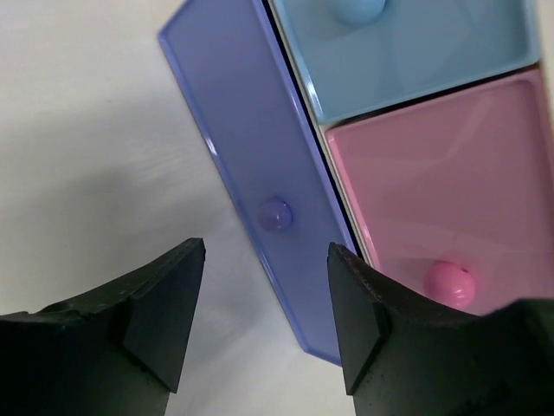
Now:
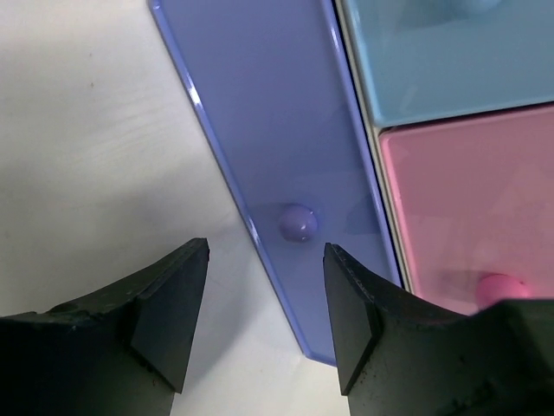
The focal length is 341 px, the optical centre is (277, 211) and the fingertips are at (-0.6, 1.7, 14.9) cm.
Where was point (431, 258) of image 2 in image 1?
[388, 247]
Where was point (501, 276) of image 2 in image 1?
[447, 263]
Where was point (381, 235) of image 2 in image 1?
[336, 222]
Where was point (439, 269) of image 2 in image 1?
[395, 256]
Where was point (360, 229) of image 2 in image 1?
[322, 218]
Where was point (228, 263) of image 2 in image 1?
[225, 258]
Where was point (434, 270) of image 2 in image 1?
[392, 258]
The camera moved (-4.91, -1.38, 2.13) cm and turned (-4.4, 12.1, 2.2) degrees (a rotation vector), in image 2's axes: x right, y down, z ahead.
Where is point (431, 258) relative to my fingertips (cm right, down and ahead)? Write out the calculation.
Match in image 1: (388, 247)
Lens distortion: small
Corrected for the turn = (388, 247) rotated by (4.4, -12.1, -2.2) degrees = (313, 217)
Parallax in x = 313 - 431 = -118 px
Pixels from centre = 313 - 277 = 36 px
Depth = (focal length * move right - pixels from centre * move ahead) / parallax = (341 * (-4.91) - 36 * 2.13) / (-118) = (-1674.31 - 76.68) / (-118) = -1750.99 / (-118) = 14.8 cm
Right of the camera = (x - centre x) * depth / focal length = (431 - 277) * 14.8 / 341 = 6.7 cm
Down from the camera = (y - centre y) * depth / focal length = (258 - 211) * 14.8 / 341 = 2.0 cm
Offset = (right, down, depth) - fingertips = (6.7, 2.0, 14.8) - (-0.6, 1.7, 14.9) = (7.3, 0.3, -0.1) cm
If I closed now, would that point be between the fingertips? no
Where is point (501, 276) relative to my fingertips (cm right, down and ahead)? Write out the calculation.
Match in image 1: (447, 263)
Lens distortion: small
Corrected for the turn = (447, 263) rotated by (4.4, -12.1, -2.2) degrees = (365, 229)
Parallax in x = 365 - 501 = -136 px
Pixels from centre = 365 - 277 = 88 px
Depth = (focal length * move right - pixels from centre * move ahead) / parallax = (341 * (-4.91) - 88 * 2.13) / (-136) = (-1674.31 - 187.44) / (-136) = -1861.75 / (-136) = 13.7 cm
Right of the camera = (x - centre x) * depth / focal length = (501 - 277) * 13.7 / 341 = 9.0 cm
Down from the camera = (y - centre y) * depth / focal length = (276 - 211) * 13.7 / 341 = 2.6 cm
Offset = (right, down, depth) - fingertips = (9.0, 2.6, 13.7) - (-0.6, 1.7, 14.9) = (9.6, 0.9, -1.2) cm
If I closed now, would that point be between the fingertips? no
